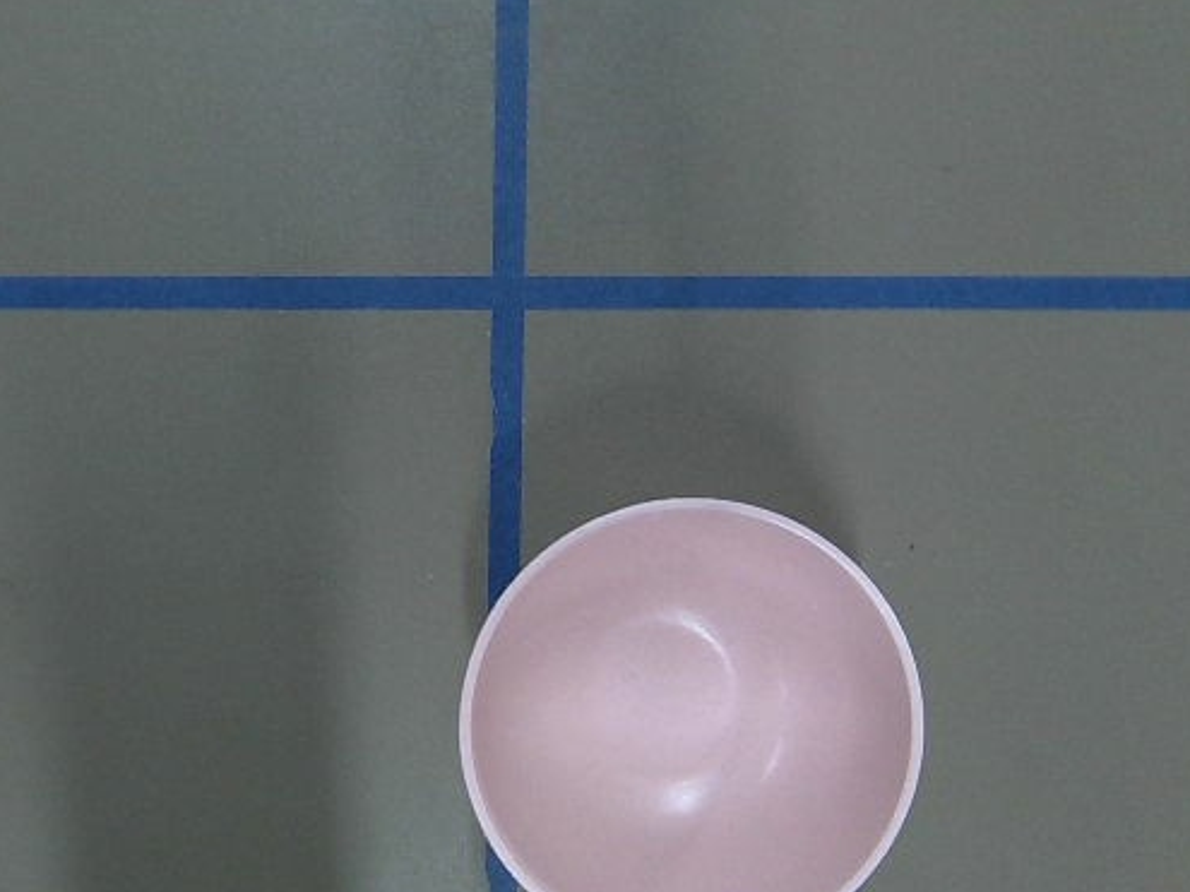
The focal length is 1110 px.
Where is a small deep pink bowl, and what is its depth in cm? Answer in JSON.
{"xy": [693, 722], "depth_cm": 34.6}
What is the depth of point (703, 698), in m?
0.346
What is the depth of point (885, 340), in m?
0.345
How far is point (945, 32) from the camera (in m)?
0.340
